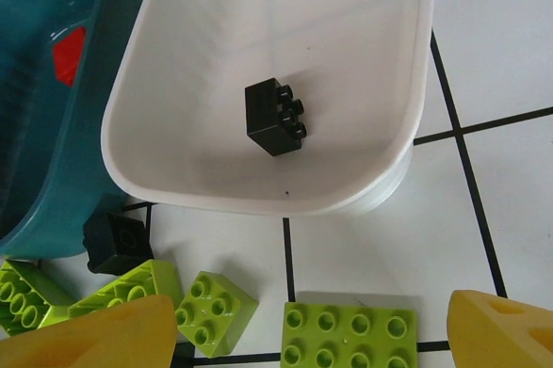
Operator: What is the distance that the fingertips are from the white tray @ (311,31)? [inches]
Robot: approximately 7.9 inches
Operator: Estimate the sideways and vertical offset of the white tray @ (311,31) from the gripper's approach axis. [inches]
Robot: right by 0.2 inches; up by 1.9 inches
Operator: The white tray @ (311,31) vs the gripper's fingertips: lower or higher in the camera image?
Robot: higher
